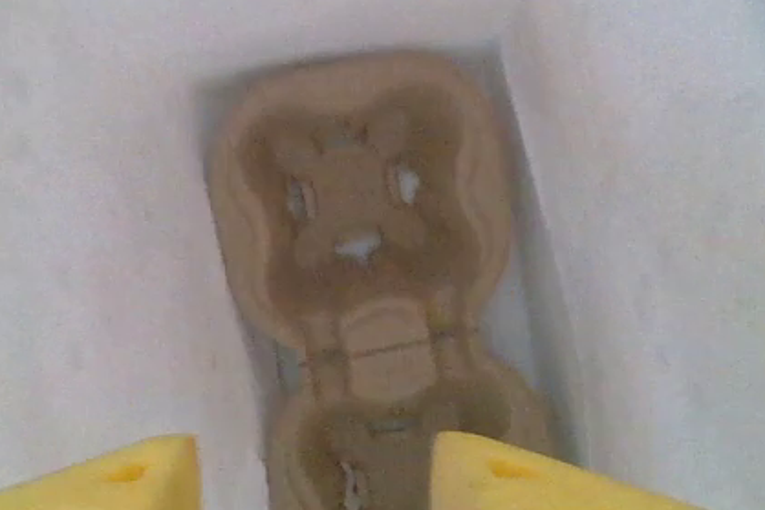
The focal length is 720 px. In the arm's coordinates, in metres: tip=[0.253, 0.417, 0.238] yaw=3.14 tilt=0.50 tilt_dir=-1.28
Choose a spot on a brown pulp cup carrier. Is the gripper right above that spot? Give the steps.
Brown pulp cup carrier: at (361, 313)
Going straight down, the gripper lands at: (389, 297)
Offset right in the image ≈ -0.011 m
Offset up in the image ≈ -0.006 m
Image right, in the arm's axes = (cos(yaw), sin(yaw)) = (cos(3.14), sin(3.14)) = (-1.000, 0.002)
Image up, in the arm's axes = (-sin(yaw), cos(yaw)) = (-0.002, -1.000)
Move = offset right × image right + offset up × image up = -0.011 × (-1.000, 0.002) + (-0.006) × (-0.002, -1.000) = (0.011, 0.006) m
Target = tip + move = (0.253, 0.417) + (0.011, 0.006) = (0.264, 0.423) m
Distance to move = √(0.011² + 0.006²) = 0.013 m
Lined up (within 0.02 m)? 0.013 < 0.02, so yes
